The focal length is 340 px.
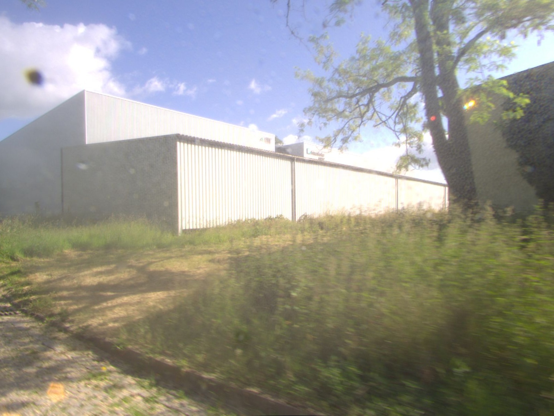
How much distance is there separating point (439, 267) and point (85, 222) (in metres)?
14.9

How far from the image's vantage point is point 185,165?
14.9 meters

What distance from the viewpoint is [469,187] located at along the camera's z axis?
759 cm

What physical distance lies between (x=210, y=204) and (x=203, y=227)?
1.48 meters

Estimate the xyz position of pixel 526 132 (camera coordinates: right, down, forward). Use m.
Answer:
(6.82, -1.98, 9.02)

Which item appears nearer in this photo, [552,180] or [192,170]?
[552,180]

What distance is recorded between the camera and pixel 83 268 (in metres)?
8.06

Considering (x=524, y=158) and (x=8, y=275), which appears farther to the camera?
(x=524, y=158)

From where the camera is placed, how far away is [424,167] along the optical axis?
1278 cm

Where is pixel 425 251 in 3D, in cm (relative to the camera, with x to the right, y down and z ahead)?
(185, 52, 417)

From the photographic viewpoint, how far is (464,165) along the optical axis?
7.80 metres

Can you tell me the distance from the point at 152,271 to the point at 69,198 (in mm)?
19375

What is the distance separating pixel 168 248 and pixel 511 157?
10.6 meters

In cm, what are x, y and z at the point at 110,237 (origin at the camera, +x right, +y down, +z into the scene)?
(-578, 99, 1213)

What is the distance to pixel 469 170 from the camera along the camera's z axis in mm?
7583

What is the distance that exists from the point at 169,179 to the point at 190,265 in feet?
25.8

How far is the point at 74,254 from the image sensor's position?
1088 centimetres

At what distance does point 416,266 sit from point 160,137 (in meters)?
14.1

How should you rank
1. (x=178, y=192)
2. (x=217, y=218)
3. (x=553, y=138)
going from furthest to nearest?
1. (x=217, y=218)
2. (x=178, y=192)
3. (x=553, y=138)

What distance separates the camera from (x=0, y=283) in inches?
300

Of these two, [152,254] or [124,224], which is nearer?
[152,254]

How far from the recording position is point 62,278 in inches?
290

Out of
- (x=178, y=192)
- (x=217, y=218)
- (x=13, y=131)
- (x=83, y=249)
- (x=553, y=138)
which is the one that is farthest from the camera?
(x=13, y=131)
